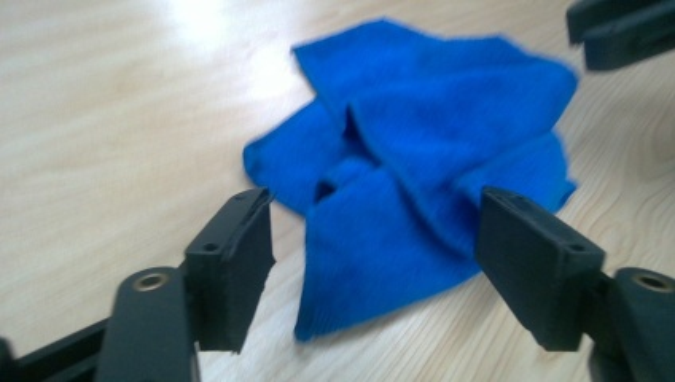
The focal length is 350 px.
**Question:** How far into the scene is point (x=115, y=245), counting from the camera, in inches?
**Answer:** The distance between the lens and point (x=115, y=245) is 6.4 in.

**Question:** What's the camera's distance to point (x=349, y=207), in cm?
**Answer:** In camera coordinates, point (x=349, y=207) has a depth of 14.7 cm.

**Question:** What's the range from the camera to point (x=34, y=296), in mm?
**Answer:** Point (x=34, y=296) appears at a camera distance of 146 mm.

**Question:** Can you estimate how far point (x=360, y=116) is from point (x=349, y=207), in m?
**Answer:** Measured in 3D, the distance from point (x=349, y=207) to point (x=360, y=116) is 0.060 m.

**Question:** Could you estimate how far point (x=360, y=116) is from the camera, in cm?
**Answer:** The z-distance from the camera to point (x=360, y=116) is 18.4 cm.

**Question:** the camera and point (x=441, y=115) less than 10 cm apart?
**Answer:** nope

